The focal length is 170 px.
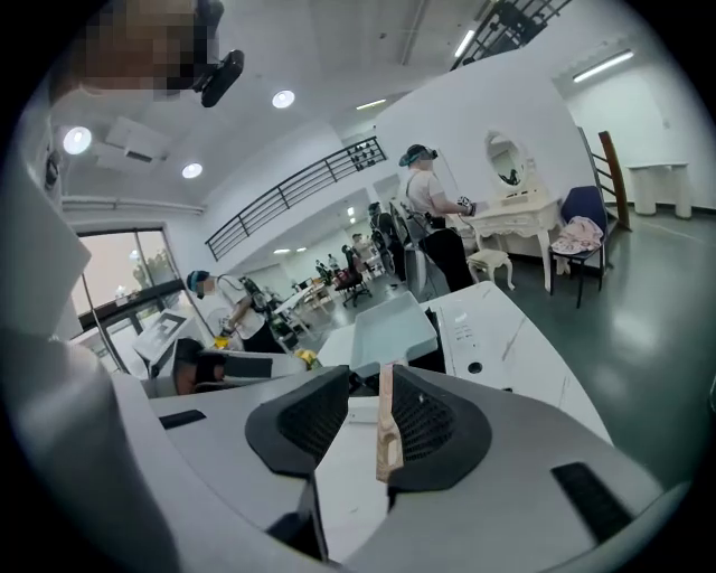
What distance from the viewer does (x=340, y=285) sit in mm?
3332

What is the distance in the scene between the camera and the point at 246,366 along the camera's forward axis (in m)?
0.130

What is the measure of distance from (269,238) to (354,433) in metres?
4.972

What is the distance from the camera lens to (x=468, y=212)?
45.48 inches

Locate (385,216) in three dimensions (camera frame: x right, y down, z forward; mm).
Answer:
(287, -966, 2269)

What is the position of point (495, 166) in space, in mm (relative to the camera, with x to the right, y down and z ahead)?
(1457, -1336, 1378)

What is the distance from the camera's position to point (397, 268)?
276.1 cm

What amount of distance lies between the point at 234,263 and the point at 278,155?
340.7 centimetres

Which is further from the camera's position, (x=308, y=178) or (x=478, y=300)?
(x=308, y=178)

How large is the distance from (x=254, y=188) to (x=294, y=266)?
9.460ft

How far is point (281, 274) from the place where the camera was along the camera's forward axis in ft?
19.142

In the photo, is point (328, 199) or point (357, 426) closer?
point (357, 426)

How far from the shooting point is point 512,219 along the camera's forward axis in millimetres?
1220

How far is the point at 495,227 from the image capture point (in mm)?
1503

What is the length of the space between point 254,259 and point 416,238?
5.174 metres

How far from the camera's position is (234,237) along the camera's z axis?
4.182 metres

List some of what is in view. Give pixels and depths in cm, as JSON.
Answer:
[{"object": "pan", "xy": [389, 330], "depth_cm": 38.6}, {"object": "handle", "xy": [387, 425], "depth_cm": 13.2}]

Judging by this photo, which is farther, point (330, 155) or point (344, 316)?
point (330, 155)
